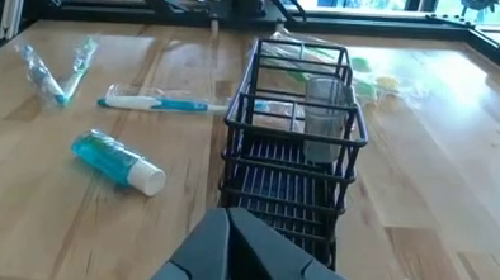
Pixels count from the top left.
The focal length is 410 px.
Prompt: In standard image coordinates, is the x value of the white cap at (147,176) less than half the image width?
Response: yes

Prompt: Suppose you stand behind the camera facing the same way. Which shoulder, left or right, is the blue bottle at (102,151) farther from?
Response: right

